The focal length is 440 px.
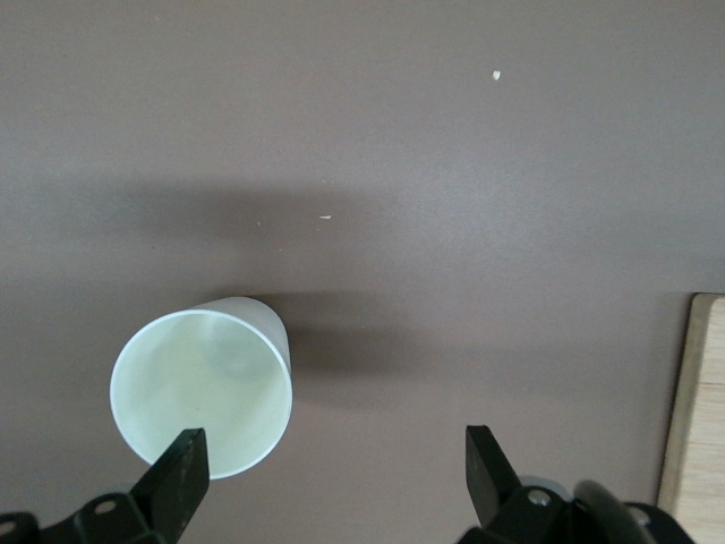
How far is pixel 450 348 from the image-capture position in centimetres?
26.9

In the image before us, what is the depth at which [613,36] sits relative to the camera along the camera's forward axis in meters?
0.25

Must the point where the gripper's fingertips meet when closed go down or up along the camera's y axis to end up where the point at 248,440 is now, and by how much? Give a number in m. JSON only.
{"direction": "down", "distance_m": 0.021}

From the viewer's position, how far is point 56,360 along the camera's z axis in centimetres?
26.4

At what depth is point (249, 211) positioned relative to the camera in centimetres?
25.5

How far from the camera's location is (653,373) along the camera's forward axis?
0.27 metres

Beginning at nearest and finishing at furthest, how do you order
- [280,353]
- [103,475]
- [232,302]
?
[280,353]
[232,302]
[103,475]

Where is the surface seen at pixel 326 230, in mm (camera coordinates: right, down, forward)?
(-23, -25, 258)

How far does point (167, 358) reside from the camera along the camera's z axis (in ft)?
0.73

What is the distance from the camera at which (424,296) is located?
0.867 ft

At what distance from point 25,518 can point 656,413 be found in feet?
1.05

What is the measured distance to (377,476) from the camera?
0.28 meters

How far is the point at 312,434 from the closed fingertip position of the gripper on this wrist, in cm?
12.0

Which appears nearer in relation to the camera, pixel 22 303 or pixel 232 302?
pixel 232 302

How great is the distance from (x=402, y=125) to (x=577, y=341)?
16.9 cm

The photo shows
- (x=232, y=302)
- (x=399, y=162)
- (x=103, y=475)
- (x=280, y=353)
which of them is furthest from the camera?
(x=103, y=475)

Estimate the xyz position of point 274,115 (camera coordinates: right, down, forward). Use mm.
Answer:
(-51, -90, 248)

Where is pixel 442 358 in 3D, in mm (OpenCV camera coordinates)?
(47, 52, 270)

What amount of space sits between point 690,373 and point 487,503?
0.22 m

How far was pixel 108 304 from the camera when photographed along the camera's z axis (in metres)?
0.26

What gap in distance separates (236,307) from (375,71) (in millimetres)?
151

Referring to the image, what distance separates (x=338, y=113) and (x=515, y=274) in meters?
0.14

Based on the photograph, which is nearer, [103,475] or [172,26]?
[172,26]

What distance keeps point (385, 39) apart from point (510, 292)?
16.4cm

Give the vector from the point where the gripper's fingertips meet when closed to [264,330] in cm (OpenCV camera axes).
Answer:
(-3.4, -3.4, 3.3)

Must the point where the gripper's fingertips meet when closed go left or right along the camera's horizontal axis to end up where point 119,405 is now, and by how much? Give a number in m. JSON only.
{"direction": "left", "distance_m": 0.095}

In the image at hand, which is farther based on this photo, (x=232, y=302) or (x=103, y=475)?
(x=103, y=475)
